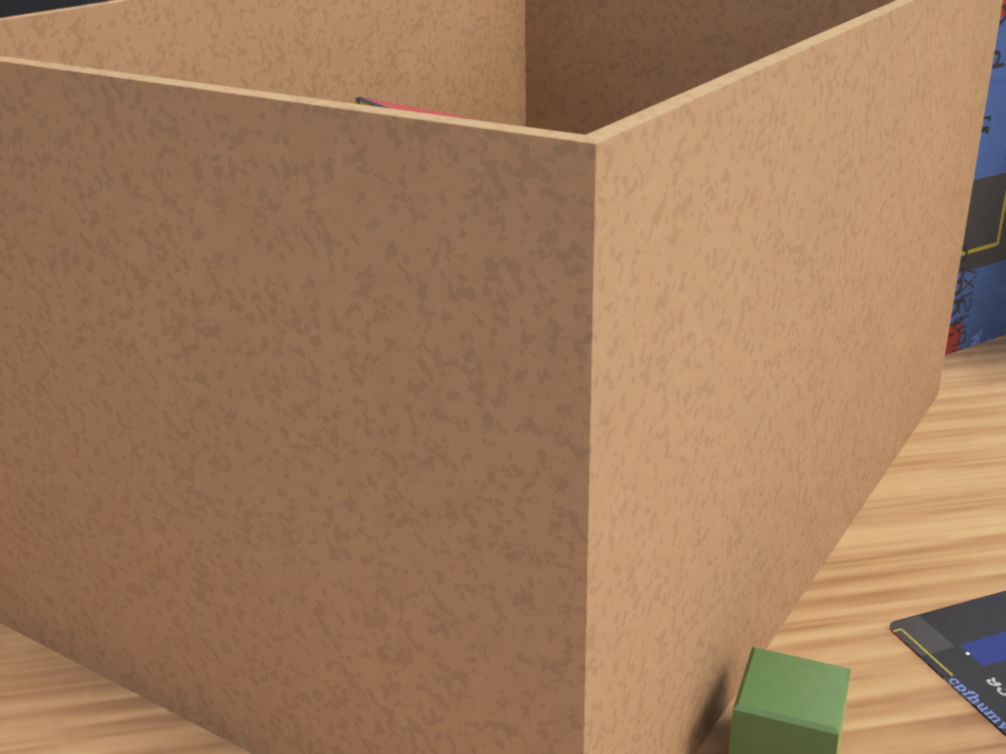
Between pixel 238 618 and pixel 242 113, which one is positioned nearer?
pixel 242 113

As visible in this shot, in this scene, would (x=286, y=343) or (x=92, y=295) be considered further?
(x=92, y=295)

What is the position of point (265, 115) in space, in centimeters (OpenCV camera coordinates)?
(-4.3, -4.8, 21.3)

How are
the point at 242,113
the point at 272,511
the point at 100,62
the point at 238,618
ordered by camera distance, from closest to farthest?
the point at 242,113
the point at 272,511
the point at 238,618
the point at 100,62

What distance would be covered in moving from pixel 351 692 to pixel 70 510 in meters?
0.094

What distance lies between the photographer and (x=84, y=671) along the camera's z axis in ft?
1.077

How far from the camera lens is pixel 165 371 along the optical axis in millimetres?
258

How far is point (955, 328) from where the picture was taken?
50.8 cm

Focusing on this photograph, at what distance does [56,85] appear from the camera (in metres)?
0.242

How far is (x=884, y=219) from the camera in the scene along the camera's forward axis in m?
0.338

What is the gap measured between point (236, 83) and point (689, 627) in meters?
0.228

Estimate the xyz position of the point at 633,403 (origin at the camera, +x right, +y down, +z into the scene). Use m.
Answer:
(0.024, 0.005, 0.212)

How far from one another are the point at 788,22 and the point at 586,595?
311 millimetres

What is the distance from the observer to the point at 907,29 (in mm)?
313

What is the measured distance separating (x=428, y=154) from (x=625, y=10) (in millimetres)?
318

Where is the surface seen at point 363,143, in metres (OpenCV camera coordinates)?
(-0.024, -0.041, 0.203)

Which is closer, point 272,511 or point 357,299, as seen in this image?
point 357,299

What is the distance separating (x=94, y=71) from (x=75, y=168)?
2.3 cm

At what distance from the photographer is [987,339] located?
524 mm

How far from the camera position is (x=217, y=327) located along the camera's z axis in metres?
0.242

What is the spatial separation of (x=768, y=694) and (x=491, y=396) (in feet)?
0.397

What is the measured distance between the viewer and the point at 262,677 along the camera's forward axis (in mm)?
282

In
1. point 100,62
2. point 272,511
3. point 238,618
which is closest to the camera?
point 272,511
